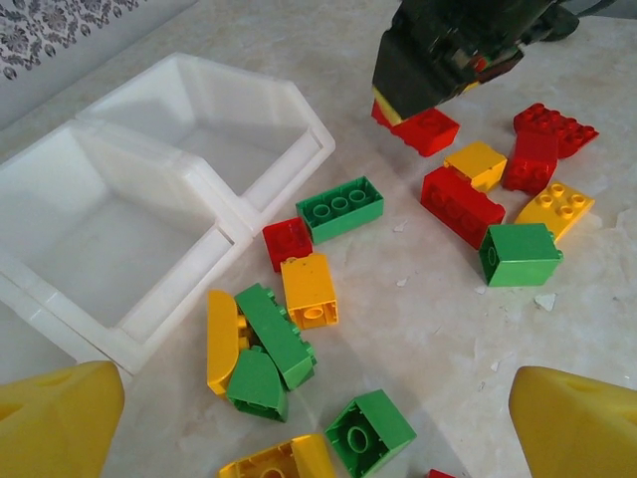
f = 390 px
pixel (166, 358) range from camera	268 mm
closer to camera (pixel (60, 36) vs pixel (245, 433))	pixel (245, 433)
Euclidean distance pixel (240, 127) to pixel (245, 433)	281 mm
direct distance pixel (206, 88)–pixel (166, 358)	255 mm
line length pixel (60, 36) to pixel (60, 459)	600 mm
